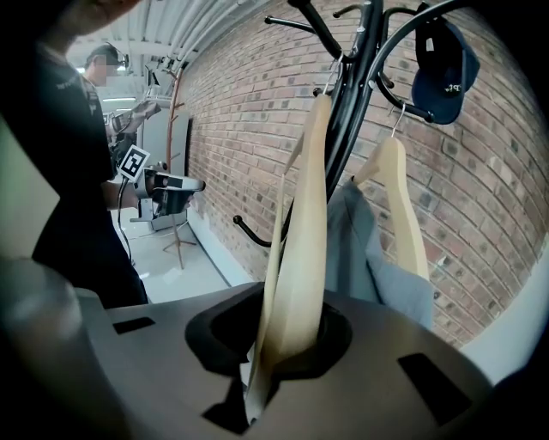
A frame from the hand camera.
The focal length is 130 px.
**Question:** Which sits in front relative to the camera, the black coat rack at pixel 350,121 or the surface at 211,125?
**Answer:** the black coat rack at pixel 350,121

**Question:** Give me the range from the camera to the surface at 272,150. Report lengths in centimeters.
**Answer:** 57.7 cm

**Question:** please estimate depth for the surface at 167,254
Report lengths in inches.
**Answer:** 48.5 in

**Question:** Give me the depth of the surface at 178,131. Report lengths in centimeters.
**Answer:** 109.7 cm

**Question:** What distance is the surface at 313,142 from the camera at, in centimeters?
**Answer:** 9.8 cm

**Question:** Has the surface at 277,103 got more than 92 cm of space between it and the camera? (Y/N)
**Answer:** N

